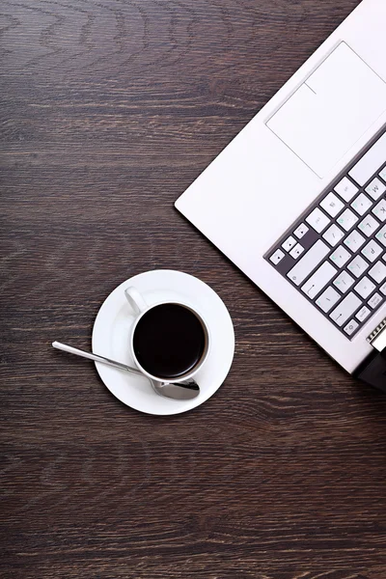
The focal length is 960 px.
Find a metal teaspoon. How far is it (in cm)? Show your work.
Position in the image: (160, 388)
Opposite edges: (52, 344), (195, 396)
Apparent size = sqrt((195 - 52)^2 + (396 - 344)^2) = 152 px
Actual size ≈ 13.5 cm
Distance = focal length * actual size / apparent size = 960 * 13.5 / 152 = 85.3 cm
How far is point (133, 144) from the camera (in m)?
0.87
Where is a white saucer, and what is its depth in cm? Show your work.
Position in the image: (120, 339)
Opposite edges: (102, 379), (220, 300)
Apparent size = sqrt((220 - 102)^2 + (379 - 300)^2) = 142 px
Actual size ≈ 12.7 cm
Distance = focal length * actual size / apparent size = 960 * 12.7 / 142 = 85.9 cm
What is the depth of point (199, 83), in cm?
87.1
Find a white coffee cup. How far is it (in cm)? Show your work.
Position in the image: (142, 313)
Opposite edges: (127, 288), (197, 372)
Apparent size = sqrt((197 - 127)^2 + (372 - 288)^2) = 109 px
Actual size ≈ 9.4 cm
Distance = focal length * actual size / apparent size = 960 * 9.4 / 109 = 82.8 cm
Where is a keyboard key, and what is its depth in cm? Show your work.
Position in the image: (308, 262)
Opposite edges: (292, 281), (324, 243)
Apparent size = sqrt((324 - 292)^2 + (281 - 243)^2) = 50 px
Actual size ≈ 4.4 cm
Distance = focal length * actual size / apparent size = 960 * 4.4 / 50 = 84.5 cm
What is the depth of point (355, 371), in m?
0.88
